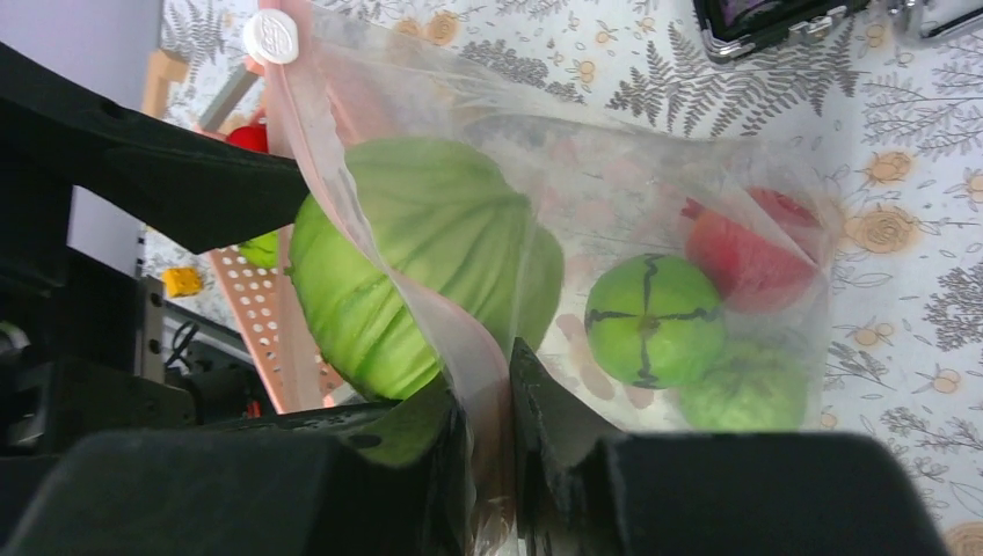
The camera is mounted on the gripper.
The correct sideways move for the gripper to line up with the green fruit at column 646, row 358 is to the right.
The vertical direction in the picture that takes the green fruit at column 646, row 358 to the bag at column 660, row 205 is up.
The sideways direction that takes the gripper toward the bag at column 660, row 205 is right.
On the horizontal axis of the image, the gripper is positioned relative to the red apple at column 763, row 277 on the left.
